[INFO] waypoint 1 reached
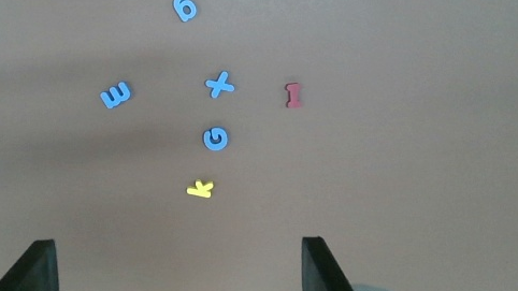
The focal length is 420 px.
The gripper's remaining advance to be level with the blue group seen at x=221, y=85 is 15 in.
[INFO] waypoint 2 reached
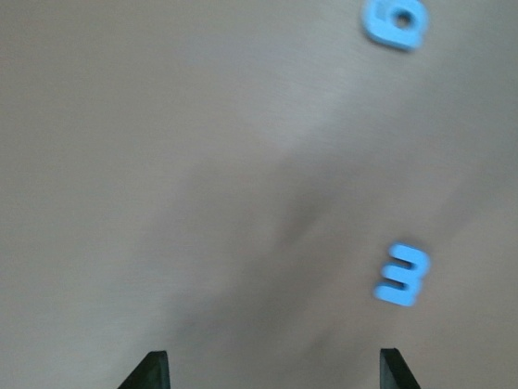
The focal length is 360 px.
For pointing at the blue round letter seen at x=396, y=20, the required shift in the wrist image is up.
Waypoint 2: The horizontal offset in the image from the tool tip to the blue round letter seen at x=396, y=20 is 3 in right.
